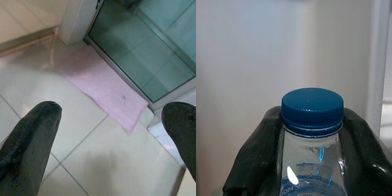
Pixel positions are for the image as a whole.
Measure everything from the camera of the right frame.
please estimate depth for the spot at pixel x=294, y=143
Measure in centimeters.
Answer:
approx. 7.5cm
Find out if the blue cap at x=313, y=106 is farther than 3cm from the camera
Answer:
yes
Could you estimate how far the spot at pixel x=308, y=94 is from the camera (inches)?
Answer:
approx. 3.3in
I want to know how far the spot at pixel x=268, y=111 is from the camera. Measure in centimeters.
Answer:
approx. 8.5cm
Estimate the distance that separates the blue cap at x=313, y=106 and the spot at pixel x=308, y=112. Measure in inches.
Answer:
approx. 0.2in
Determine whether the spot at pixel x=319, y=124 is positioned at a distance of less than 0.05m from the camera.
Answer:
no
